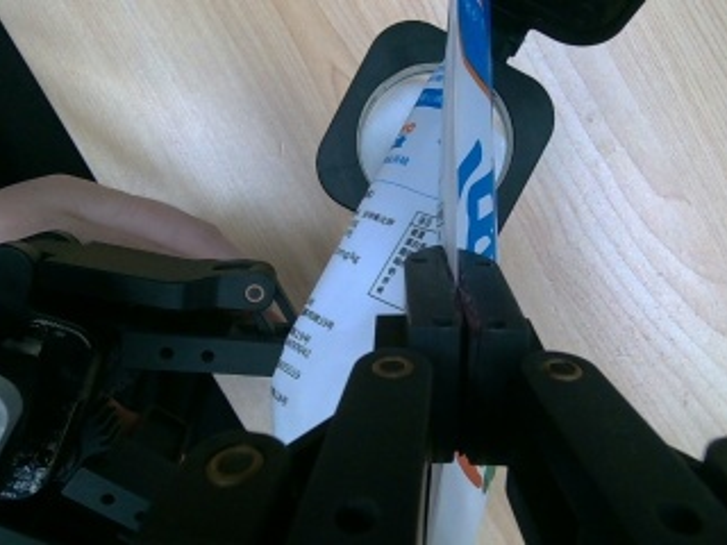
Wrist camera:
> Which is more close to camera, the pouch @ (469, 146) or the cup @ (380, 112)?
The closer one is the pouch.
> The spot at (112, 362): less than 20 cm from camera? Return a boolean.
True
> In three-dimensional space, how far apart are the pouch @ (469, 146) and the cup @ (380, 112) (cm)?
They're about 6.8 cm apart.
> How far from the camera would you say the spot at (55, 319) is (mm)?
The spot at (55, 319) sits about 123 mm away.
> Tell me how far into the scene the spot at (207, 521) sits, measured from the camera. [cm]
Roughly 4.9 cm.
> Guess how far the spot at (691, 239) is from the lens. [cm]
Depth: 24.7 cm.
